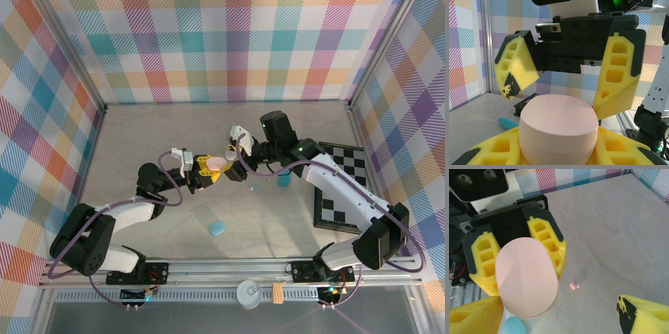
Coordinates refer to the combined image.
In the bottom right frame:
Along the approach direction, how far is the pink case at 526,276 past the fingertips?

0.5 cm

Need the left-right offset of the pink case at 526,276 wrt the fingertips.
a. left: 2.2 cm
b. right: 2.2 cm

a.

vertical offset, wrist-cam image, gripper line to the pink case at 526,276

up: 1.9 cm

